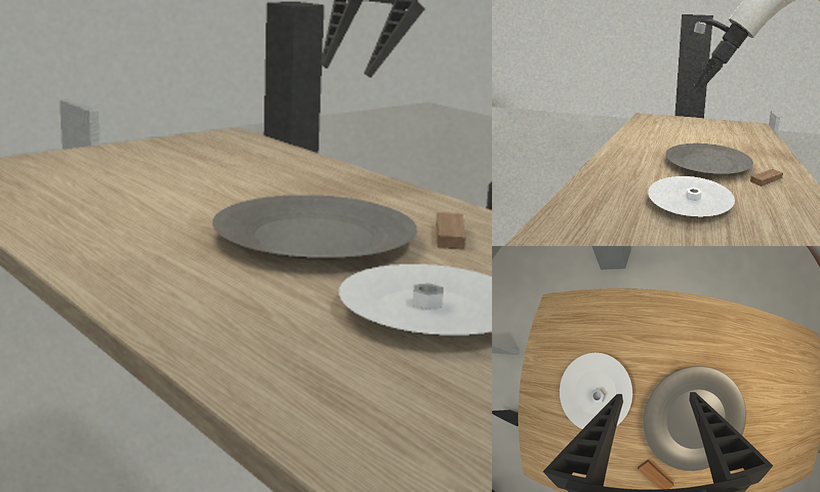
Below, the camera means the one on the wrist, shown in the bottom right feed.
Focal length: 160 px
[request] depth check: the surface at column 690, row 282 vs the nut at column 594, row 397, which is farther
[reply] surface at column 690, row 282
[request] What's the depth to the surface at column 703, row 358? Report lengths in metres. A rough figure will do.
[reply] 0.40
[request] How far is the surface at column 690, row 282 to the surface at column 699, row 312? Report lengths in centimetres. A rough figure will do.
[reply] 132
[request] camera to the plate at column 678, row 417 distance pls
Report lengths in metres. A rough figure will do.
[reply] 0.37
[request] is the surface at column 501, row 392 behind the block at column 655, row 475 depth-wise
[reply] Yes.
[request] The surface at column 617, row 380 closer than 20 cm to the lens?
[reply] No.
